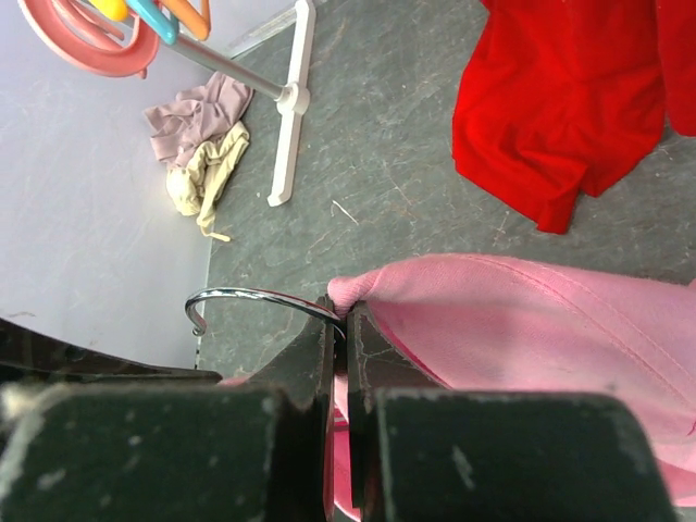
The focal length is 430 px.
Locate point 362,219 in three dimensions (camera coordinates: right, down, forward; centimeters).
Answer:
(2.1, -6.0, 58.9)

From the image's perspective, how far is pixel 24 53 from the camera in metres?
0.719

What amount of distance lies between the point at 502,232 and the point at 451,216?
0.066 metres

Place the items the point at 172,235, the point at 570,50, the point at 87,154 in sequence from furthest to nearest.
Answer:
the point at 172,235
the point at 87,154
the point at 570,50

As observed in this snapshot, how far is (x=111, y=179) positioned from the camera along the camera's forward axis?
81.1cm

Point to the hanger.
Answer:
(256, 297)

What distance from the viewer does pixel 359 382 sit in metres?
0.079

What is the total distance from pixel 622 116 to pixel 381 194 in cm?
28.8

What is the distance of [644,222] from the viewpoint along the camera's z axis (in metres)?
0.363

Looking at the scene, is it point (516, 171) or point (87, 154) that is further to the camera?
point (87, 154)

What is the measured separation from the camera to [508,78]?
453mm

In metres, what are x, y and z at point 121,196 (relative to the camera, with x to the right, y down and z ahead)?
(-0.442, -0.129, 0.823)

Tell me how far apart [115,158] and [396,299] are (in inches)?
33.28

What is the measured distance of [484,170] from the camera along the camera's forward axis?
1.526 ft

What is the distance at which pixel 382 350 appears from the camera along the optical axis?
0.318ft

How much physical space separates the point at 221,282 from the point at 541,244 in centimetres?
59.0

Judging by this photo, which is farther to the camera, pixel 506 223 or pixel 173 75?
pixel 173 75

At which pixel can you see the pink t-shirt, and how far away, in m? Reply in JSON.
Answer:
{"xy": [522, 327], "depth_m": 0.166}

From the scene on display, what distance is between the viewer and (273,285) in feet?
2.306
